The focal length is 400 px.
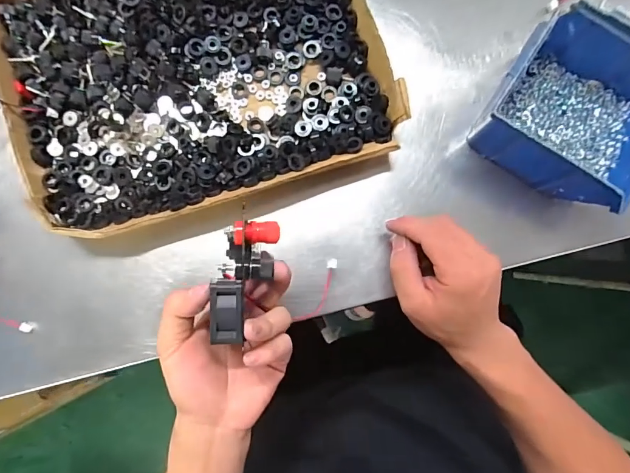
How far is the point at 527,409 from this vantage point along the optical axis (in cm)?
33.3

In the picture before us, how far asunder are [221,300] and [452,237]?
0.587ft

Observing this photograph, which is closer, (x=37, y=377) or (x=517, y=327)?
(x=37, y=377)

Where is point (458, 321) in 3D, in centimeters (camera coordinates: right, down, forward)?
(11.3, 6.8, 32.1)

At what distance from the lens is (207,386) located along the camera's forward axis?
0.269m

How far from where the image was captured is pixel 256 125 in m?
0.372

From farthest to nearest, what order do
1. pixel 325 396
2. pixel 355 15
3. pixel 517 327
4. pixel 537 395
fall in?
pixel 517 327 > pixel 325 396 > pixel 355 15 > pixel 537 395

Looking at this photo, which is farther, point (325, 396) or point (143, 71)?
point (325, 396)

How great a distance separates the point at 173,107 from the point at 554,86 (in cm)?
35.1

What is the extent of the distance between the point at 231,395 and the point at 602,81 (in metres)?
0.424

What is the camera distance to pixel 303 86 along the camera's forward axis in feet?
1.248

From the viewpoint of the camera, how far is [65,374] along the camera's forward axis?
0.351 metres

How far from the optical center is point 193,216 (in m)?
0.339

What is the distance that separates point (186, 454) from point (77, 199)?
228 millimetres

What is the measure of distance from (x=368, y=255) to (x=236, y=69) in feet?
0.681

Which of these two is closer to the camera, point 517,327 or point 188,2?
point 188,2

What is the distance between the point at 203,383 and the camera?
0.269 metres

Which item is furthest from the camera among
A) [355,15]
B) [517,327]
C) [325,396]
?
[517,327]

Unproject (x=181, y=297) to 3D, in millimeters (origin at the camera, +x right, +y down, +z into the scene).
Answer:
(-87, 40, 258)

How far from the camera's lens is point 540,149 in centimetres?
33.5

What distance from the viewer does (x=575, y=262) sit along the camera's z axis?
984 millimetres

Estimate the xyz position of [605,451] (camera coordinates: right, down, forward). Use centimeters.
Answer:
(22.9, 17.0, 32.0)

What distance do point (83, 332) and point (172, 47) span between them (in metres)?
0.268
